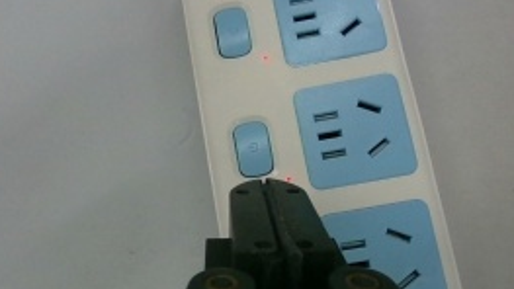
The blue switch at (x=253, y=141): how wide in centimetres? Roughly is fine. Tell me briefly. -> About 1 cm, judging by the image.
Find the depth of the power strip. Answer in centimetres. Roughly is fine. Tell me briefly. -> 14 cm from the camera.
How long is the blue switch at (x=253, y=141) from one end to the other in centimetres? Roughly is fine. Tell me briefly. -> close to 2 cm
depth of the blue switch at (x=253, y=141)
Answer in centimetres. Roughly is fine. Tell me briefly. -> Roughly 14 cm.
